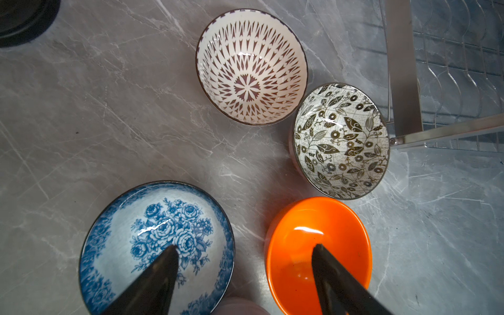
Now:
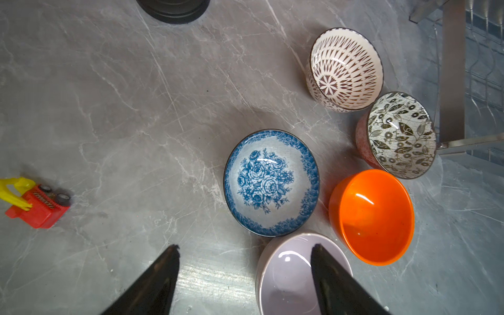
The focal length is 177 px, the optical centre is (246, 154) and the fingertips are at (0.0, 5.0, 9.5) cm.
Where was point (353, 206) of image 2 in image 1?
[296, 242]
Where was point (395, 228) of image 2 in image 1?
[350, 262]
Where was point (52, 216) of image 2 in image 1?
out of view
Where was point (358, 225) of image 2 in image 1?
[306, 265]
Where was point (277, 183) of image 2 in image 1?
[195, 237]
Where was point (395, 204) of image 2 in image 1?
[347, 234]
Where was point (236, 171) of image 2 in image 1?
[127, 241]
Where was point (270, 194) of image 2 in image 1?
[186, 254]
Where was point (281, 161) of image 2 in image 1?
[193, 208]
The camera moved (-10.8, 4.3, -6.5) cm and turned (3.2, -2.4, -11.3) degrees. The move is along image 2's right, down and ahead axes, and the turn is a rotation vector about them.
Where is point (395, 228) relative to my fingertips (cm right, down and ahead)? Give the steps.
Match in image 1: (350, 262)
Lens distortion: small
Corrected for the turn = (350, 262) rotated by (-3.2, 2.4, 11.3) degrees = (339, 299)
Disparity in y = 299 - 228 = 71 px
Pixels from centre = 299 - 154 = 145 px
Depth = (focal length * move down - pixels from centre * move ahead) / disparity = (177 * 4.3 - 145 * (-6.5)) / 71 = (761.1 - (-942.5)) / 71 = 1703.6 / 71 = 24.0 cm
Right of the camera ~ 20.3 cm
Down from the camera ~ 9.3 cm
Offset = (right, down, depth) - fingertips = (20.3, 9.3, 24.0) - (0.0, 5.0, 9.5) = (20.3, 4.3, 14.5) cm
Is that point where the fingertips would close? no
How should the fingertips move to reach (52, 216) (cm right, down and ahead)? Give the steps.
Match in image 1: out of view, so can't triangulate
Estimated depth ~ 19.7 cm
Right of the camera ~ -21.7 cm
Down from the camera ~ 6.4 cm
Offset = (right, down, depth) - fingertips = (-21.7, 6.4, 19.7) - (0.0, 5.0, 9.5) = (-21.7, 1.4, 10.2) cm
Is that point where the fingertips would close? no
